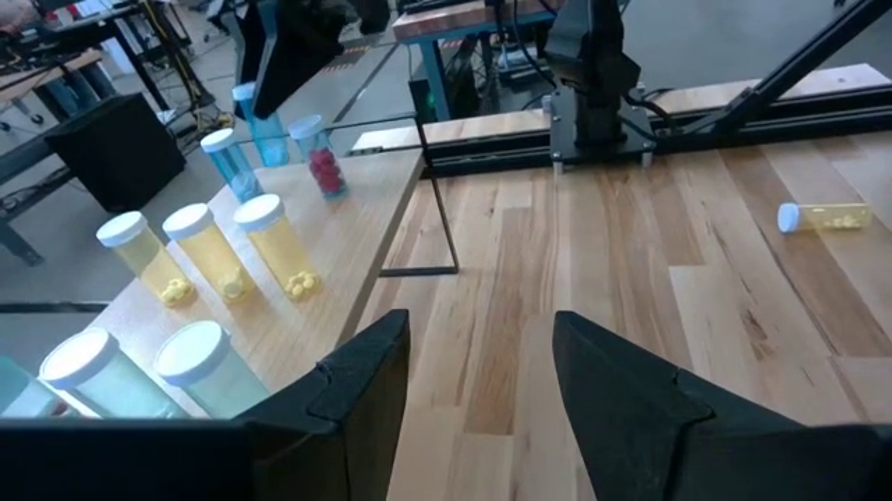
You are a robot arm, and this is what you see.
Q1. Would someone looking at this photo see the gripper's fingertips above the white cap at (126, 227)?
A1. no

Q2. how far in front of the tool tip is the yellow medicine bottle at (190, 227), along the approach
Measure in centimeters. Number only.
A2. 14.2

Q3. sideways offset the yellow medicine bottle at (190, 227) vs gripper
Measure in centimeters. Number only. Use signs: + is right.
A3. -15.5

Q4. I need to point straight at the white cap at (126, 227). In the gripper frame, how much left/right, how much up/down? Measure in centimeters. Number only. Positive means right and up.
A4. (-20.3, -2.1)

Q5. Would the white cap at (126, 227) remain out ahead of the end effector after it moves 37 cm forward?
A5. no

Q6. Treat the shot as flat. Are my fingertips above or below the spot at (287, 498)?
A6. above

